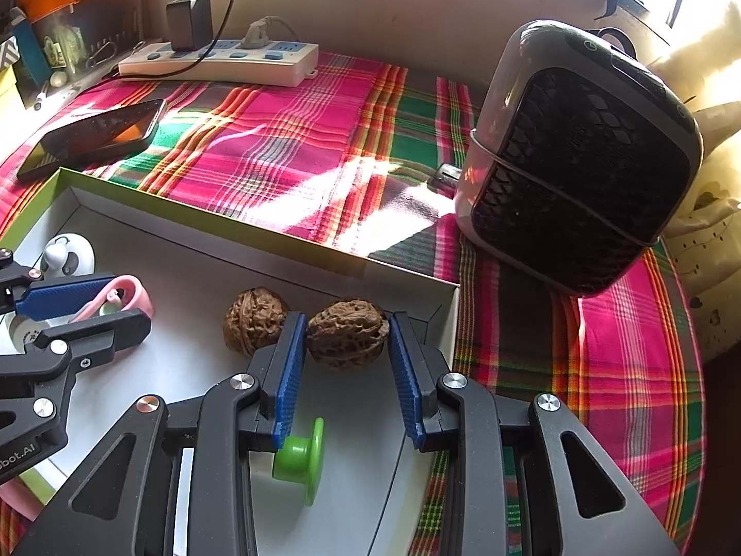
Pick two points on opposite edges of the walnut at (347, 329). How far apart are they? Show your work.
Actual span ≈ 2.5 cm
Edge pixels: (347, 300), (347, 368)
Apparent span = 368 - 300 = 68 px
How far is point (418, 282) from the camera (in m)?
0.120
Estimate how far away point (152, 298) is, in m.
0.135
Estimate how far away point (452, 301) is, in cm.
11.4
